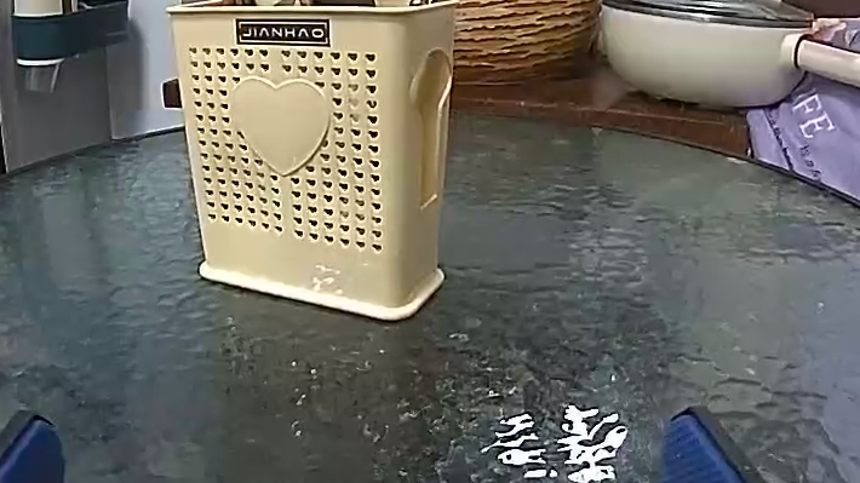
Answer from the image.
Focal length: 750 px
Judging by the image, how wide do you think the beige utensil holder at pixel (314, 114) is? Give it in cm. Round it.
14
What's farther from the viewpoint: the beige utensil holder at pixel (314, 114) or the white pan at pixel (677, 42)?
white pan
